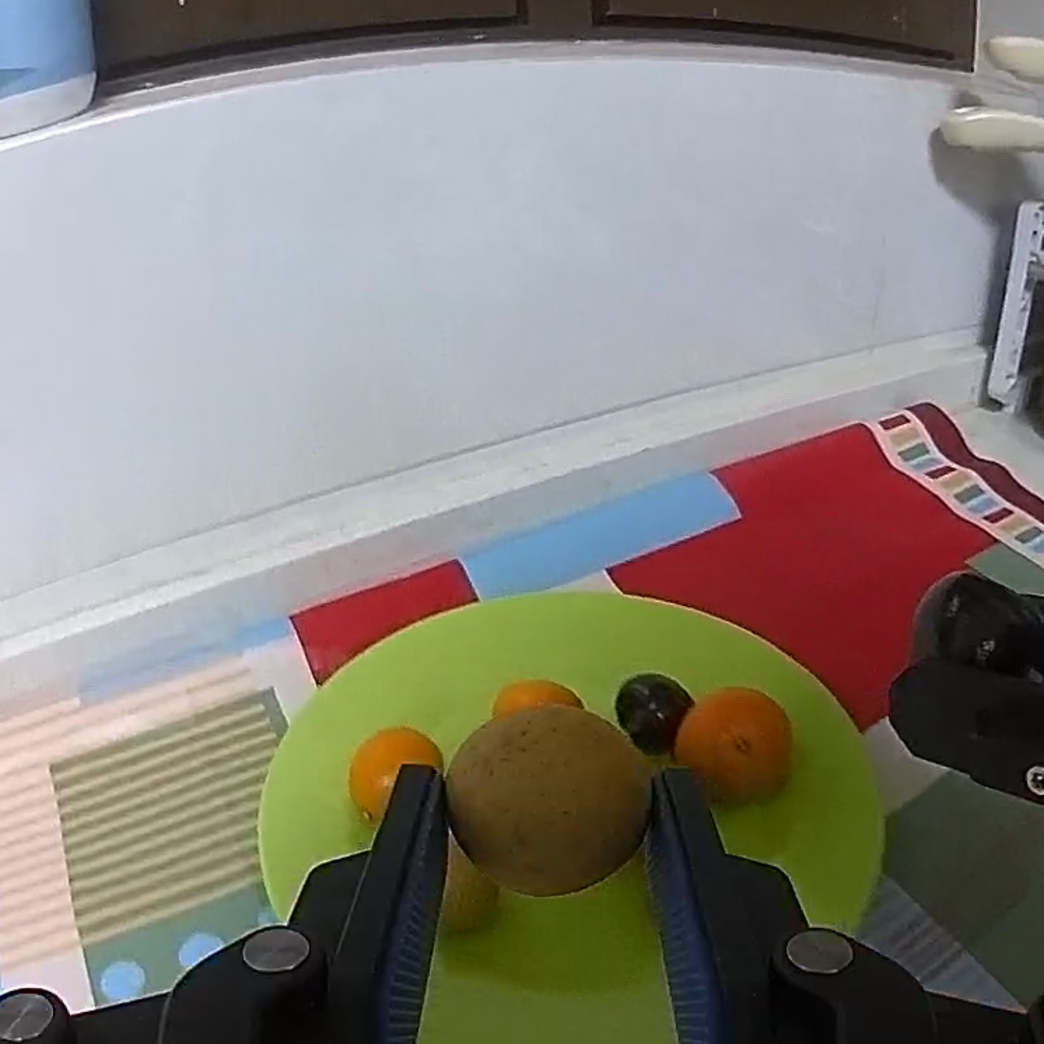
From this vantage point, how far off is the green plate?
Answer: 237 millimeters
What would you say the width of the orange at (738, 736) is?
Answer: 41 millimeters
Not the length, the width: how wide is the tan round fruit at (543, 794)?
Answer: 26 millimeters
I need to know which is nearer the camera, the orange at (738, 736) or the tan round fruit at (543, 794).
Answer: the tan round fruit
